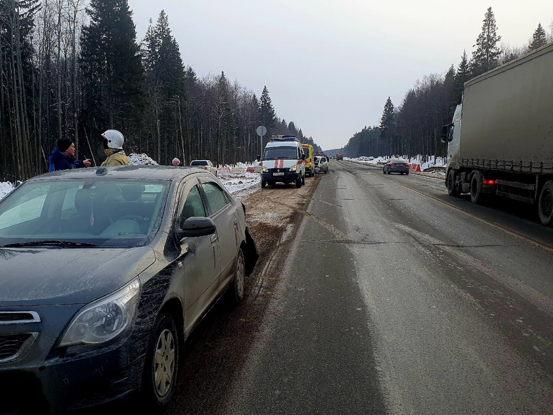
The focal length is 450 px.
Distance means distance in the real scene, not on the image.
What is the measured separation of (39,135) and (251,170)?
17.2 meters

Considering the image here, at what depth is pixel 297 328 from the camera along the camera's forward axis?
4524mm

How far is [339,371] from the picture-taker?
143 inches

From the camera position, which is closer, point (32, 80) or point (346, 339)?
point (346, 339)

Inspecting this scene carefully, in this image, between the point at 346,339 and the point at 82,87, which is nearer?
the point at 346,339

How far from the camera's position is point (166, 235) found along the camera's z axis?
333 centimetres

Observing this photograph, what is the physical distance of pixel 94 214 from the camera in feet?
11.8

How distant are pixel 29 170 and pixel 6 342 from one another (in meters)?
29.7

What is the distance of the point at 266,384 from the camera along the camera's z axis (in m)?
3.39

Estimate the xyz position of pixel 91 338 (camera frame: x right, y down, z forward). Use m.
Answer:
(-0.98, 0.70, 2.35)

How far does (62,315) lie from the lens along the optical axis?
2.31 meters

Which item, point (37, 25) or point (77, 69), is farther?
point (77, 69)

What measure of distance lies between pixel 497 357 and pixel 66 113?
141 feet

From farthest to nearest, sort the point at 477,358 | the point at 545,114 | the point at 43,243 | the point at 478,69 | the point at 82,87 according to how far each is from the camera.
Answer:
the point at 478,69
the point at 82,87
the point at 545,114
the point at 477,358
the point at 43,243

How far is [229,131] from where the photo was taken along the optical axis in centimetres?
7836

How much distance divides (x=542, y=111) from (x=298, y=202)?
26.6ft

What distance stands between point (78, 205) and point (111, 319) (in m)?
1.61

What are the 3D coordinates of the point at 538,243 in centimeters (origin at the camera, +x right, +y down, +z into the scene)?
(493, 67, 892)

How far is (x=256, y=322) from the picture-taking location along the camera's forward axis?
4.64 m

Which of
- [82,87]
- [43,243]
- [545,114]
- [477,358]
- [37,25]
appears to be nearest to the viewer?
[43,243]

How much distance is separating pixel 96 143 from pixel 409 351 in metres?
44.7

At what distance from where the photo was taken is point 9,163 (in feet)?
115

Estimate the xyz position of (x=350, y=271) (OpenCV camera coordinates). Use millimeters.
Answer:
(1092, 954, 6806)
